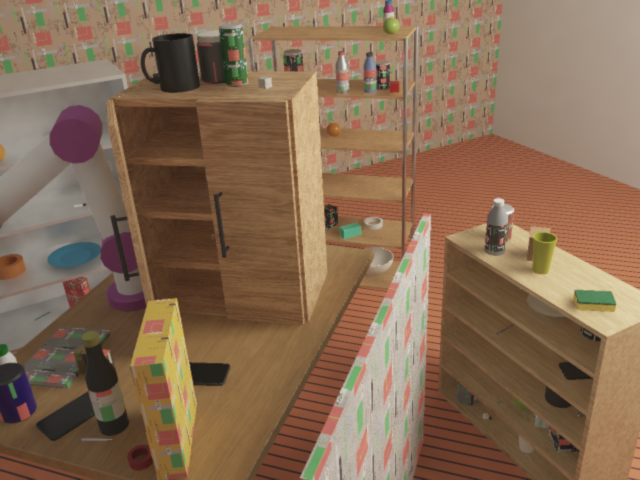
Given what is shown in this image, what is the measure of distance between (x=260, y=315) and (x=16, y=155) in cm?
121.0

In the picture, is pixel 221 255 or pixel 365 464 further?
pixel 221 255

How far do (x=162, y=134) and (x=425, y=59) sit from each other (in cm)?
319.8

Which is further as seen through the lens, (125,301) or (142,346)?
(125,301)

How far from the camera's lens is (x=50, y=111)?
7.977ft

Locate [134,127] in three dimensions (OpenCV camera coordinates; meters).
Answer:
(-0.441, -0.268, 1.513)

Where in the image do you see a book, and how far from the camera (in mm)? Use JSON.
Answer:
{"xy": [59, 358], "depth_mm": 1515}

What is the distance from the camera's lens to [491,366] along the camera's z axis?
2.145 m

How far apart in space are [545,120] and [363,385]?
12.322 ft

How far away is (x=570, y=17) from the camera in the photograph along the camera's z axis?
13.435 ft

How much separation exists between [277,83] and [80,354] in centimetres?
76.7

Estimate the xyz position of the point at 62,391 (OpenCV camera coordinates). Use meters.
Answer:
(-0.579, 0.340, 1.429)

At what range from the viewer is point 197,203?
1.577 meters

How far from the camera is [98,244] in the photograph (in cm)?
263.6

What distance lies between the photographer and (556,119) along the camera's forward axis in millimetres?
4421

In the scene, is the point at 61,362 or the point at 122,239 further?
the point at 122,239

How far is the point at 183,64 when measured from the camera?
1421 millimetres

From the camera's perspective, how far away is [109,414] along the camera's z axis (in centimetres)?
127.4
